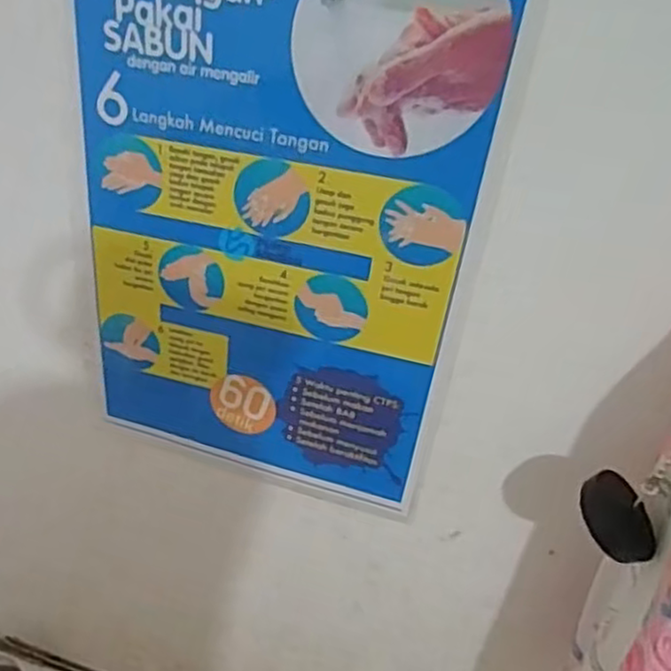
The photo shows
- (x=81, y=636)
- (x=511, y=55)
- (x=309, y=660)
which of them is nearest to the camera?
(x=511, y=55)

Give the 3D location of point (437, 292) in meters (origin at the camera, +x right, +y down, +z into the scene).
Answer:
(0.045, -0.020, 0.333)

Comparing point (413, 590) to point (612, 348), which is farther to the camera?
point (413, 590)

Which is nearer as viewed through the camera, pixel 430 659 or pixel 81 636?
pixel 430 659

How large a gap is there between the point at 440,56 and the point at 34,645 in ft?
1.96

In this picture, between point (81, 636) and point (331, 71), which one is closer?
point (331, 71)

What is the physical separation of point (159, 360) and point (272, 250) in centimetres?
10.3

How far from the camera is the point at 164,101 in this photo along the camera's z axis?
1.043ft

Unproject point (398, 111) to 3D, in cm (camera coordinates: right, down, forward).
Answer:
(2.4, -9.3, 29.9)

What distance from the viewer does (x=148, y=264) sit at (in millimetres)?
361

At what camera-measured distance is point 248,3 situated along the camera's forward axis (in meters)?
0.29

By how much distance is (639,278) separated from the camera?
0.32 m

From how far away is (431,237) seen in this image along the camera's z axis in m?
0.32

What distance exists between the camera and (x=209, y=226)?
1.126 feet

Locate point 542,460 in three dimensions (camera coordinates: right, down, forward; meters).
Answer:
(0.102, 0.064, 0.367)

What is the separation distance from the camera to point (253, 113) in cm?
31.1

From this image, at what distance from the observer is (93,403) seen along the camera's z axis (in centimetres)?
42.5

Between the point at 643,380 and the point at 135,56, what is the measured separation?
0.27 m

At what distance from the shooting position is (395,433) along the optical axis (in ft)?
1.24

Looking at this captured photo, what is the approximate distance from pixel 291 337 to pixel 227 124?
11.1 cm

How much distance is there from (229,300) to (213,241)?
33mm

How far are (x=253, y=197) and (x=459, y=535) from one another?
222 millimetres

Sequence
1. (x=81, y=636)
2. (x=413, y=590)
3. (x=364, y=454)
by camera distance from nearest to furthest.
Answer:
1. (x=364, y=454)
2. (x=413, y=590)
3. (x=81, y=636)
